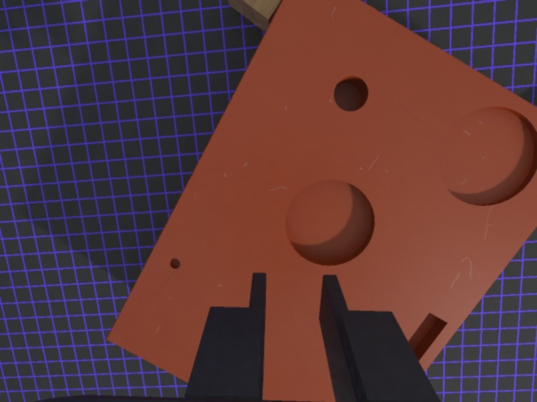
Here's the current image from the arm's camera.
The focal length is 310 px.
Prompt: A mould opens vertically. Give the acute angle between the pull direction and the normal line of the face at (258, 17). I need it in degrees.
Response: 89°

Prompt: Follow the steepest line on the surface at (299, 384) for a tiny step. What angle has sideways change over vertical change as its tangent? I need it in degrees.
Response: 90°

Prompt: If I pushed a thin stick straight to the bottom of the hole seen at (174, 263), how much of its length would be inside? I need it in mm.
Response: 3 mm

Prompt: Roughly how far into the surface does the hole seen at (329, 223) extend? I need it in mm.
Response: 7 mm

